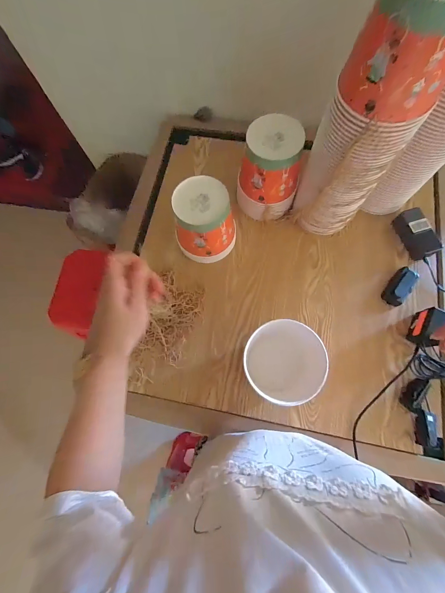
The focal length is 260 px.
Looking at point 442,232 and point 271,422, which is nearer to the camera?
point 271,422

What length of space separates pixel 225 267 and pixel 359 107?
0.42 metres

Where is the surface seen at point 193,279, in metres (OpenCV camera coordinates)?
(-0.078, -0.045, 0.688)

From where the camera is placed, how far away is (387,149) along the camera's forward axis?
45.9cm

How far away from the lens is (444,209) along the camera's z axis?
29.23 inches

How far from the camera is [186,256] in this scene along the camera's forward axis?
702 millimetres

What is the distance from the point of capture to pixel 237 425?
0.59 meters

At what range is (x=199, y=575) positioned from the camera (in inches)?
7.88

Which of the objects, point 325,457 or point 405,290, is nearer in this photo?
point 325,457

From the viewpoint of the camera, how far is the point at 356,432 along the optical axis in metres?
0.58

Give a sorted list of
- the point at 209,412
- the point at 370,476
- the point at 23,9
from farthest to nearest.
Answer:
the point at 23,9
the point at 209,412
the point at 370,476

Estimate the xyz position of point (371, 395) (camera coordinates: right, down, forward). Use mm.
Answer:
(349, 230, 603)

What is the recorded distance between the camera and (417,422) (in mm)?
574

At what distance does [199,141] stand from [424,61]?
63.8 centimetres

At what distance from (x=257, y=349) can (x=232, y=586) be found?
45.1 centimetres

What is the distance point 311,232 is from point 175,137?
545 millimetres

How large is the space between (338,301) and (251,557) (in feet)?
1.87

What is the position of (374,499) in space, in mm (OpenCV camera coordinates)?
(150, 200, 254)

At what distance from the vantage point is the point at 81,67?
98.8 centimetres

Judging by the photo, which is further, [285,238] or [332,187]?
[285,238]

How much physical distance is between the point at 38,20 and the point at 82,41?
154 millimetres

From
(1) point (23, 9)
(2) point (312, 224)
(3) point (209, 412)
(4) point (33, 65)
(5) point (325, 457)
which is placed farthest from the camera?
(4) point (33, 65)

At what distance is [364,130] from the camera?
0.42 m
